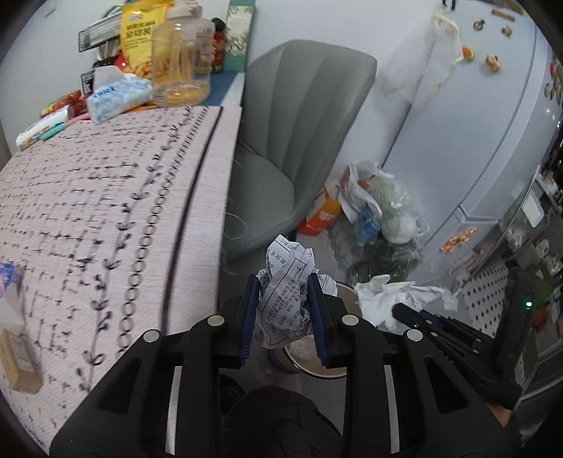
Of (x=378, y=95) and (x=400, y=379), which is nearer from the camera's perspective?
(x=400, y=379)

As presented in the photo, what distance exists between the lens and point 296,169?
25.94 inches

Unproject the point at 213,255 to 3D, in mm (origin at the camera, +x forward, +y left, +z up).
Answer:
(160, 52, -23)

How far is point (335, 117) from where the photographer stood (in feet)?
1.45

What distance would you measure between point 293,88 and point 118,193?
0.61 meters

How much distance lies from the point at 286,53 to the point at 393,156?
2.293 ft

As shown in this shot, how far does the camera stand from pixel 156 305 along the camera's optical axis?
12.3 cm

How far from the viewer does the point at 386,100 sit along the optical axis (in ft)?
2.51

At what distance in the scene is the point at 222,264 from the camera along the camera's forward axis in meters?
0.16

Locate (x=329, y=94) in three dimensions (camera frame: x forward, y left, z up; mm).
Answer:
(474, -125, 337)

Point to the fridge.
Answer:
(493, 123)

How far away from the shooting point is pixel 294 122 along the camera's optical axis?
0.64 meters

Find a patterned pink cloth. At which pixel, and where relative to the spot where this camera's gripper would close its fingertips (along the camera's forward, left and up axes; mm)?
(106, 194), offset (44, 188, 69)

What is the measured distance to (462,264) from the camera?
3.438 feet

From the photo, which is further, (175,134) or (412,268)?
(412,268)

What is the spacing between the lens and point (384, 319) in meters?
0.19

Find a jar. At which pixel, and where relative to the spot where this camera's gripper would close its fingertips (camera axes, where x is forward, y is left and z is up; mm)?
(183,60), offset (142, 175, 330)

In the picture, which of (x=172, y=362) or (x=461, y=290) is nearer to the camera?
(x=172, y=362)

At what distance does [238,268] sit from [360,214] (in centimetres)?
59.2

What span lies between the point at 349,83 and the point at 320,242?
0.83 m

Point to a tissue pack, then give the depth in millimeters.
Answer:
(116, 95), 269 millimeters
